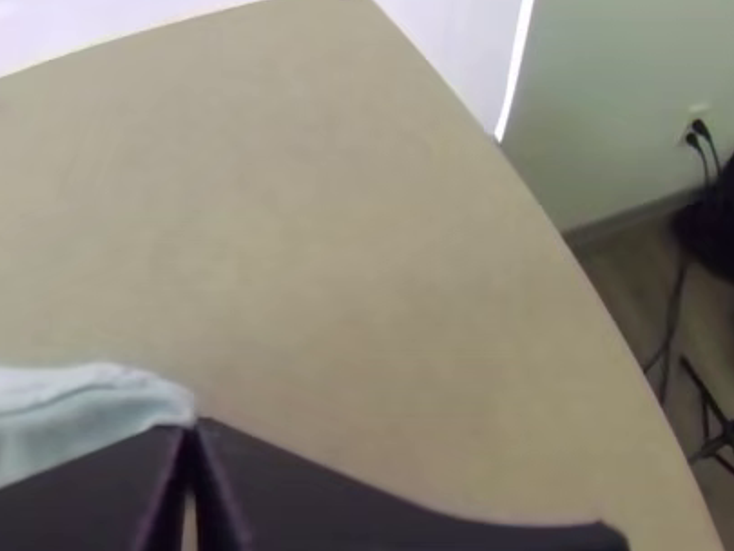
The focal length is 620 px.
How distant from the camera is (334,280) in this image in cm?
31.6

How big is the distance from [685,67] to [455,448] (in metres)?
1.037

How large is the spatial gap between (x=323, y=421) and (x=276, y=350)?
4.2 centimetres

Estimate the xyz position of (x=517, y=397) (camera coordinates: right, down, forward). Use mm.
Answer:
(73, 56, 287)

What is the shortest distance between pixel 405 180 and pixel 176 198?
5.18 inches

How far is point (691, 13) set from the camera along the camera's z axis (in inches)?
35.23

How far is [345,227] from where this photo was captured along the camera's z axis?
0.336m

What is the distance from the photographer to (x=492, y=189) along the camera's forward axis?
1.170 feet

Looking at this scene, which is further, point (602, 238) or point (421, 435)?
point (602, 238)

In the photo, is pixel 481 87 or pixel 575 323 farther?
pixel 481 87

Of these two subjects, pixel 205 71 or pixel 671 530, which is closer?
pixel 671 530

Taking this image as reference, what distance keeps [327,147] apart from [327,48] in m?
0.103

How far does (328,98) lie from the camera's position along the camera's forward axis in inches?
15.54

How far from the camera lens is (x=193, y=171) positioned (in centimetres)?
35.3

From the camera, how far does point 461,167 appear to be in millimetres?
365

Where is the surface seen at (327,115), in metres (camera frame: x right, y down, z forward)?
(-0.023, -0.101, 0.385)

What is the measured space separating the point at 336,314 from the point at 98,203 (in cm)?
15.5

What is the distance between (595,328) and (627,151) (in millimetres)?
961

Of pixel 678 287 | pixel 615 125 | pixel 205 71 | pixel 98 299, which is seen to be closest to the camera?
pixel 98 299

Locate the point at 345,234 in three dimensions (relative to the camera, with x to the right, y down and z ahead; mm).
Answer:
(-11, -22, 333)

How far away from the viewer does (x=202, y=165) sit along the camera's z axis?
0.356 meters

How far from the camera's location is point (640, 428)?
28.1cm

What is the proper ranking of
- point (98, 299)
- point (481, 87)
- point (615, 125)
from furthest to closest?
point (615, 125) > point (481, 87) > point (98, 299)
